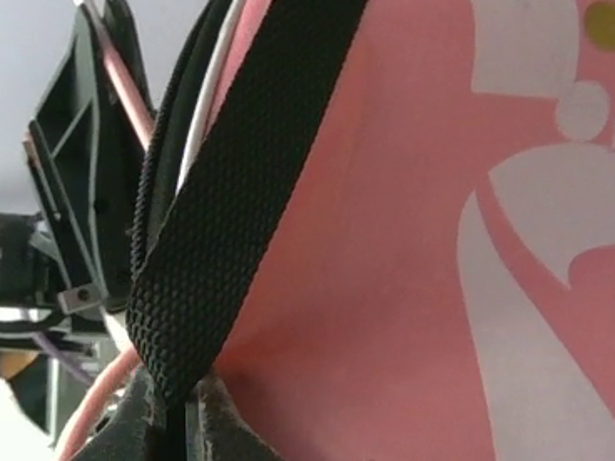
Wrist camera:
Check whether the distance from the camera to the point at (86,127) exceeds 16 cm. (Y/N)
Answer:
Y
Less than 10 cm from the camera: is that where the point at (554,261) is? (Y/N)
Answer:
N
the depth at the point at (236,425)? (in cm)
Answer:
10.3 cm
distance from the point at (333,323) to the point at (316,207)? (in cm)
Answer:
2.8 cm
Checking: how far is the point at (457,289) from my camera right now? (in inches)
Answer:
7.8 in
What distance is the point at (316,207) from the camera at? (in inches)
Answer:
7.1 in
